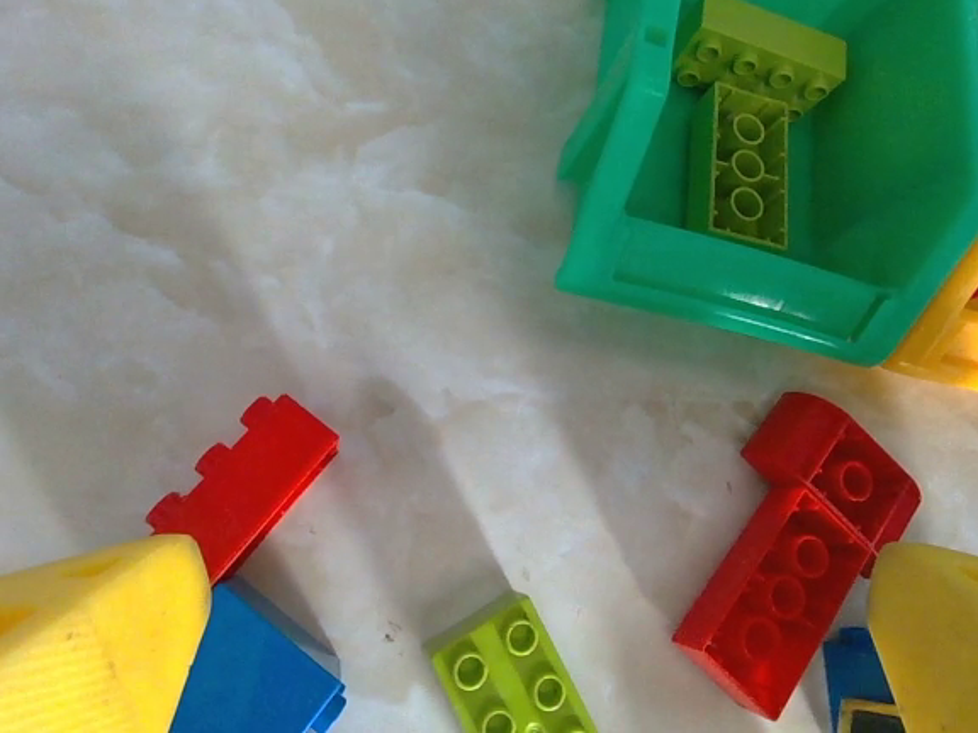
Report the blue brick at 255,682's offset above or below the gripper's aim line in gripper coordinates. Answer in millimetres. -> Go 69 millimetres down.
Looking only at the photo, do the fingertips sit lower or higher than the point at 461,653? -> The fingertips are higher in the photo.
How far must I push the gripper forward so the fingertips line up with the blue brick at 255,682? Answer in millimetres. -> 33 millimetres more.
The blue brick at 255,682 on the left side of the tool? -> yep
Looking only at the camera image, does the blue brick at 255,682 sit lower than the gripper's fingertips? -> Yep.
